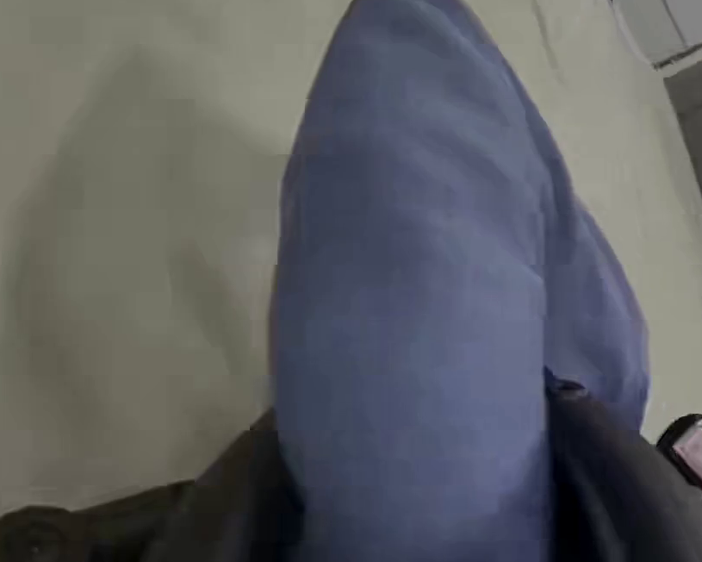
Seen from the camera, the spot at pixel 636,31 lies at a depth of 265.3cm.
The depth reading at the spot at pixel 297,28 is 16.3cm.
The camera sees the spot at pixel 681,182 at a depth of 75.6cm.
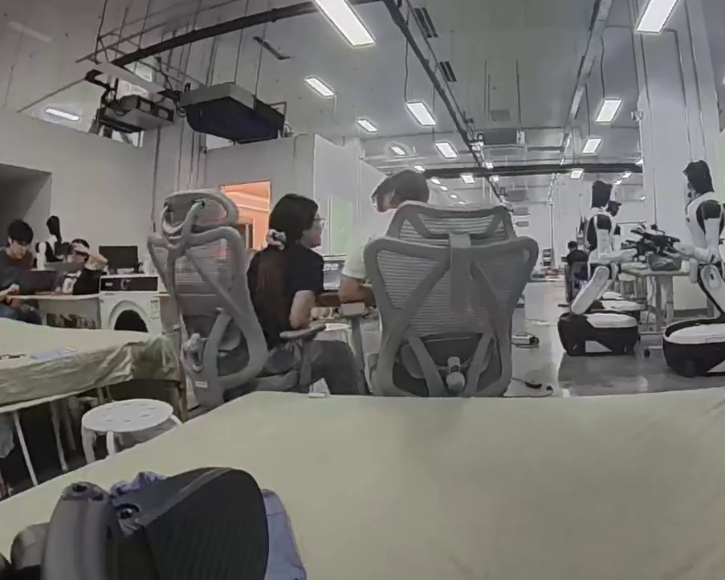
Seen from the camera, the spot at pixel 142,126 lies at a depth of 702.2cm.
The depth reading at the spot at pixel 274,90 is 740.5cm.
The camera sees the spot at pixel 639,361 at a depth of 310.9cm.
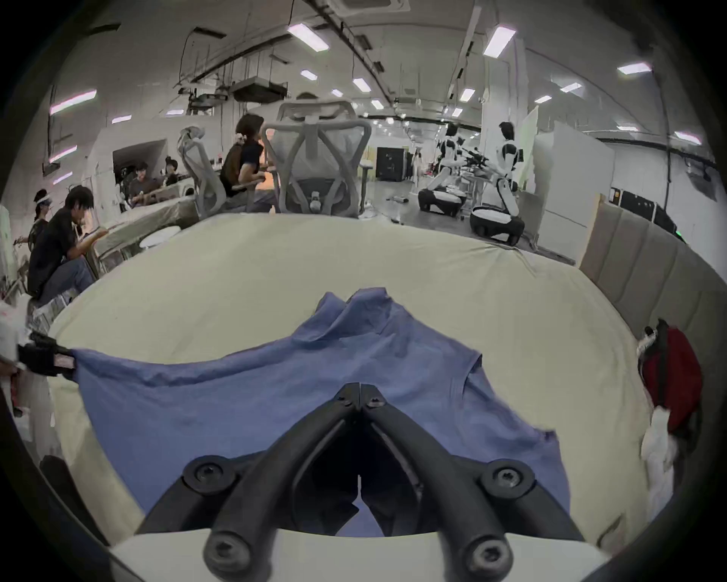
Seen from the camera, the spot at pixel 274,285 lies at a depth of 44.0cm.
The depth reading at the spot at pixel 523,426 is 19.1cm.
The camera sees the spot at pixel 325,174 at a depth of 95.5cm.
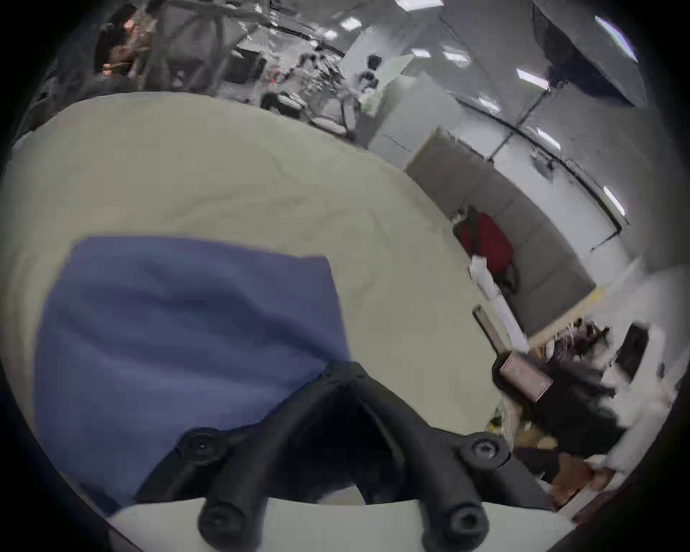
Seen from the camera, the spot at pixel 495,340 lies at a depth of 35.3cm.
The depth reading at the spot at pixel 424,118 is 231.2cm.
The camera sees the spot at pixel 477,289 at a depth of 49.1cm.
